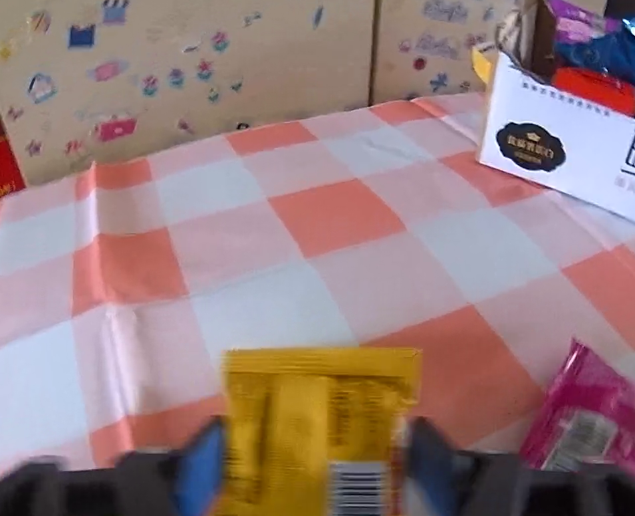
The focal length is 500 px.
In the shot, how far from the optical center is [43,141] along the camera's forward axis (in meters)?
0.296

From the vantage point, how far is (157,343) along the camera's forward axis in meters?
0.192

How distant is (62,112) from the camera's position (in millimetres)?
289

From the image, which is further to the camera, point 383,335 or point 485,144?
point 485,144

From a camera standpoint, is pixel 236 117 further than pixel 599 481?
Yes

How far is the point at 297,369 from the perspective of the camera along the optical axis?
0.143 m

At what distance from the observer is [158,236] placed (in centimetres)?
24.6

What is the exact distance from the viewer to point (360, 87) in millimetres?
369

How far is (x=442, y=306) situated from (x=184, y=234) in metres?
0.132

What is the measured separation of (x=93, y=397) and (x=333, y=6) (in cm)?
28.8

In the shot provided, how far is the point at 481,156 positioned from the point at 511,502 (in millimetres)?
248

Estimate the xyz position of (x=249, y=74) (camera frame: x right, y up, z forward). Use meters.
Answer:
(-0.048, 0.129, 0.328)

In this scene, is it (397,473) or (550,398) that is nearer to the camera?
(397,473)

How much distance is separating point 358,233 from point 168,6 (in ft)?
0.621

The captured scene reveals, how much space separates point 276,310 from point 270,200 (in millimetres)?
83

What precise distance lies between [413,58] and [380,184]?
154mm

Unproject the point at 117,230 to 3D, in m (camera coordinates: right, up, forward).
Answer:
(-0.107, 0.016, 0.250)

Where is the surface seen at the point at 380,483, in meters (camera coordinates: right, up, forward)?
(0.016, -0.058, 0.119)

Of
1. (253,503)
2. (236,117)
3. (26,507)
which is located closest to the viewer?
(26,507)

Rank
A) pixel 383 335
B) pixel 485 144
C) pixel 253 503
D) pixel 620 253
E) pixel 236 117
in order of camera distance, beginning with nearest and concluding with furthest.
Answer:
pixel 253 503 < pixel 383 335 < pixel 620 253 < pixel 485 144 < pixel 236 117

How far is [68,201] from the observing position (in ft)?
0.924

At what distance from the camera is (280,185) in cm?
28.1

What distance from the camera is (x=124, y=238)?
9.65 inches
